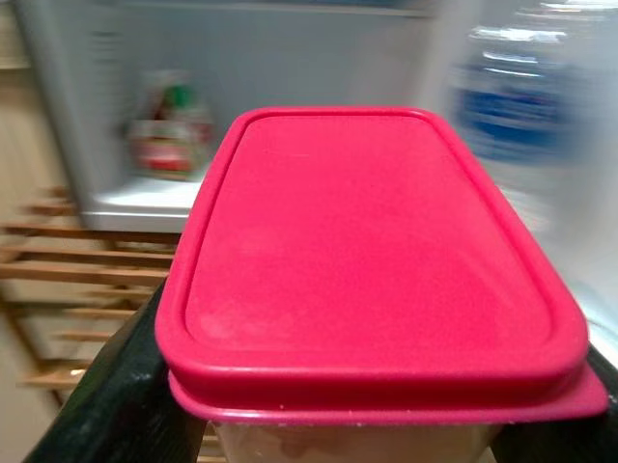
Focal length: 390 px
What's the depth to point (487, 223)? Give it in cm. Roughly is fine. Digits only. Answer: 7
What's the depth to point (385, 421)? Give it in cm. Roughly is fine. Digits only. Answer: 5
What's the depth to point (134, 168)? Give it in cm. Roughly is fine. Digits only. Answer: 46
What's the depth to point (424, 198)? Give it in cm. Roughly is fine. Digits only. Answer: 7
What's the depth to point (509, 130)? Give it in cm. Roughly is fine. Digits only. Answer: 18
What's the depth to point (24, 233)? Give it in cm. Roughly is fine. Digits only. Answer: 44
